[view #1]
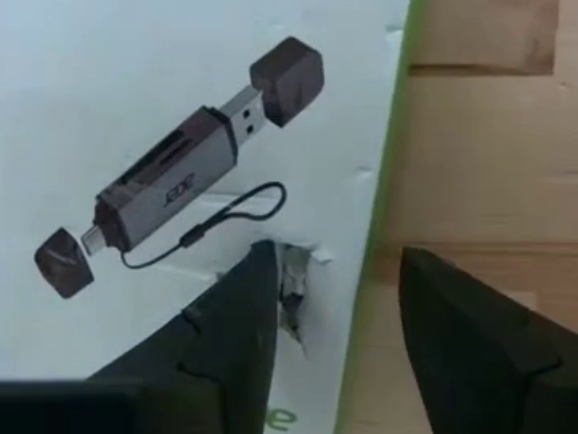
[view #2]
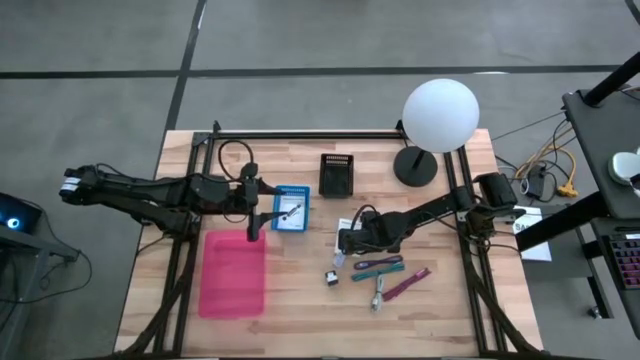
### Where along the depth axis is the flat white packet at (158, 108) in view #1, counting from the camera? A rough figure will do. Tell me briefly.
Estimated at 99mm.

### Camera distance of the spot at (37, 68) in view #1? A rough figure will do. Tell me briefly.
Its depth is about 101mm.

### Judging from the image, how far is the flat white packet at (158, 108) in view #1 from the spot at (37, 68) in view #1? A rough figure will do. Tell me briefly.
~26mm

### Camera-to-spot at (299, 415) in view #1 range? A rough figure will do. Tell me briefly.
I'd say 113mm.

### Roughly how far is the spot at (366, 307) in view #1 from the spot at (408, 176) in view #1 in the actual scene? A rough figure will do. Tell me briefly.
~31mm

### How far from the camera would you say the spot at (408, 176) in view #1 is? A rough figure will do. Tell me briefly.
Roughly 108mm.

